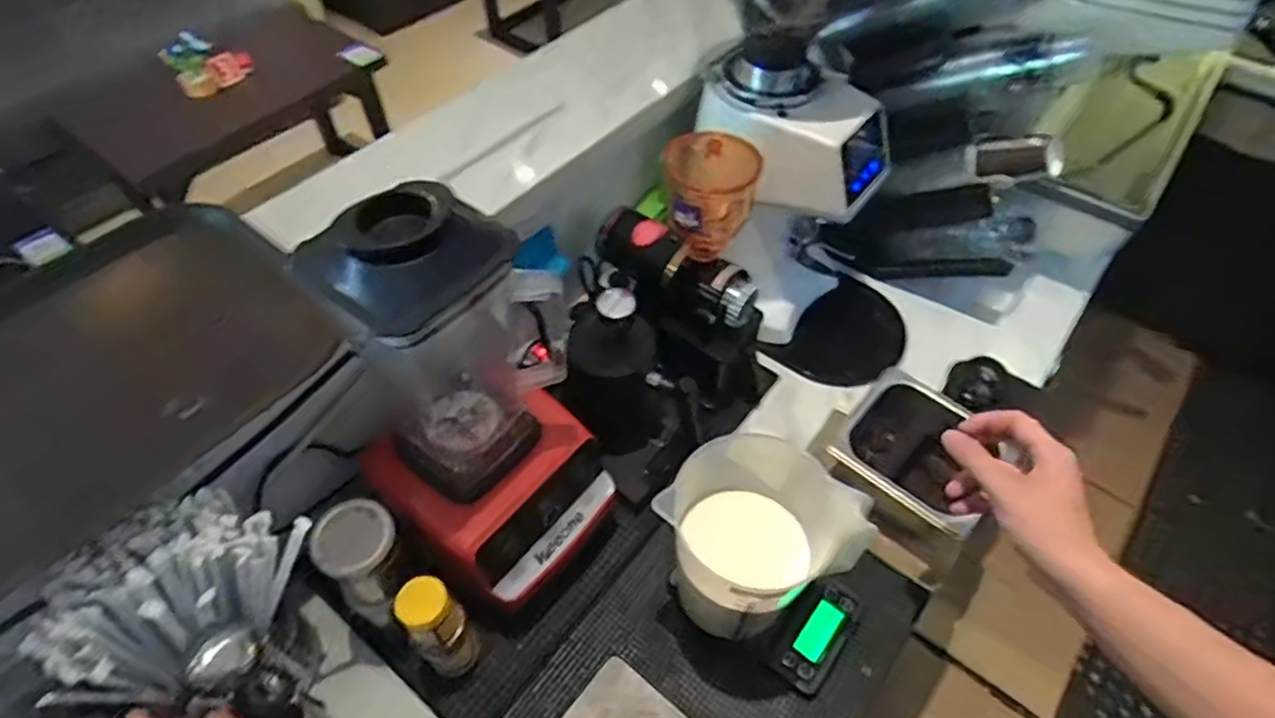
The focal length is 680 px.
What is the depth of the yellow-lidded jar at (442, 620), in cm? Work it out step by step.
Opposite edges: (409, 579), (465, 674)
Physical span ≈ 11.1 cm
Span in the image = sqrt((465 - 409)^2 + (674 - 579)^2) = 110 px
Distance = focal length * physical span / span in the image = 680 * 11.1 / 110 = 68.6 cm
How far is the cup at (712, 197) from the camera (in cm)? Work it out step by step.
Opposite edges: (710, 132), (710, 261)
Physical span ≈ 14.2 cm
Span in the image = 261 - 132 = 129 px
Distance = focal length * physical span / span in the image = 680 * 14.2 / 129 = 74.9 cm
